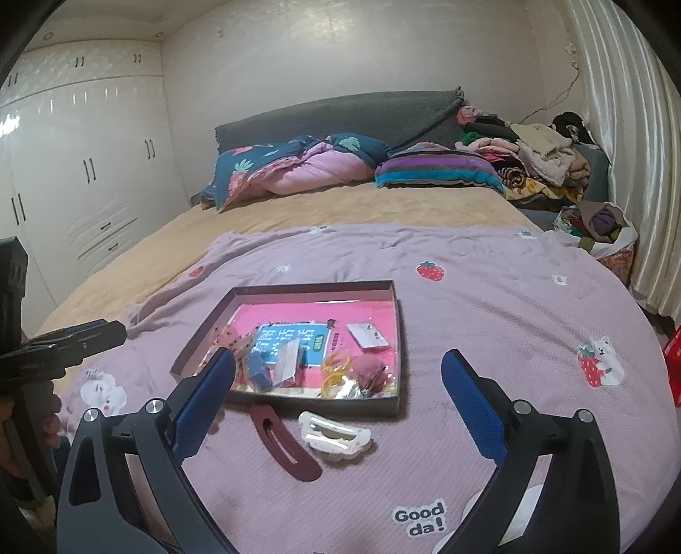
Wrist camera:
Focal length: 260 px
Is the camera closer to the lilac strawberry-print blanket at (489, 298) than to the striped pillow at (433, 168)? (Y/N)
Y

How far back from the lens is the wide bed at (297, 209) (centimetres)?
around 106.2 cm

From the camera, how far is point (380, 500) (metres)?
around 0.174 m

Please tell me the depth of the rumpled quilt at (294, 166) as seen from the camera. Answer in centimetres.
around 129.3 cm

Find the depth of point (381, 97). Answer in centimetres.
around 173.0 cm

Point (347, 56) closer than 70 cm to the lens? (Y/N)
N

